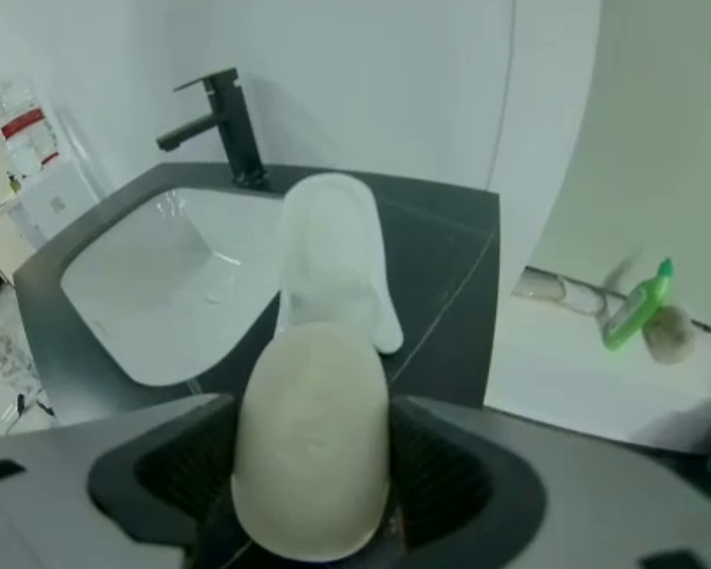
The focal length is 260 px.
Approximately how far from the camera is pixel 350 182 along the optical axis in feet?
0.689

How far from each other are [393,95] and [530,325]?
0.544 metres

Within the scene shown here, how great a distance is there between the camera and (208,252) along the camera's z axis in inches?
18.93

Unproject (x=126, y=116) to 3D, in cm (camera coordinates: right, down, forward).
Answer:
(-59.5, -44.4, 45.7)

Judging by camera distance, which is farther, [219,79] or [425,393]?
[219,79]

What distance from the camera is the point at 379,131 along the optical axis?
1.074 ft

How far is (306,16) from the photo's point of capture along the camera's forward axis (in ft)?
0.769

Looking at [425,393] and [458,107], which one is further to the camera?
[458,107]

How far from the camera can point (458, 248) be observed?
0.253 meters

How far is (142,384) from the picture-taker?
164 millimetres

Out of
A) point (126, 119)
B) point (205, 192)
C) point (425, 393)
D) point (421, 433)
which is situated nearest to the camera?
point (421, 433)

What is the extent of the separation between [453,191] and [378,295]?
0.228 m

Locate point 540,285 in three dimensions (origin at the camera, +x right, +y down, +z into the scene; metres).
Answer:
(0.445, 0.008, 0.582)

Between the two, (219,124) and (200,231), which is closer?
(219,124)

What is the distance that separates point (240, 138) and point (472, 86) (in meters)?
0.334

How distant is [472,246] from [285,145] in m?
0.333

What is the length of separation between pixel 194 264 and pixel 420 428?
508mm

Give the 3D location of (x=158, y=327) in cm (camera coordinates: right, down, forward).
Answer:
(-30.5, 7.3, 34.3)

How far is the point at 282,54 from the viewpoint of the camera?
281 millimetres

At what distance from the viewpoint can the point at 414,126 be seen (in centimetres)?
30.6

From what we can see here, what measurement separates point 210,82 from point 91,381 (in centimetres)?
39.3

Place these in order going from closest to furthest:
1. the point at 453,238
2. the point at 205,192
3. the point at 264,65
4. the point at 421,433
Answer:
the point at 421,433 < the point at 453,238 < the point at 264,65 < the point at 205,192

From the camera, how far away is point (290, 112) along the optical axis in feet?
1.134
